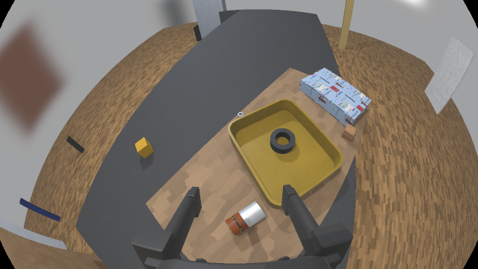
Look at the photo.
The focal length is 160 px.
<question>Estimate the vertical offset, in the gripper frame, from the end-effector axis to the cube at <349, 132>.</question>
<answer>Up by 1.3 in</answer>
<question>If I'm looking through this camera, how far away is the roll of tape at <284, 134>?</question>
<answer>13.4 in</answer>
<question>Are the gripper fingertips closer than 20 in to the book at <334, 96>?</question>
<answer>Yes</answer>
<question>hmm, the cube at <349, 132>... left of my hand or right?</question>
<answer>Right</answer>
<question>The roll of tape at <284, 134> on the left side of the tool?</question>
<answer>No</answer>
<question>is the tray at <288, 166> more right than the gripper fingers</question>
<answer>Yes</answer>
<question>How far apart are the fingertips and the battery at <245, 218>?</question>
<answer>5.1 in</answer>
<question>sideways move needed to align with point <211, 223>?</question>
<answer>Left by 2.0 in</answer>
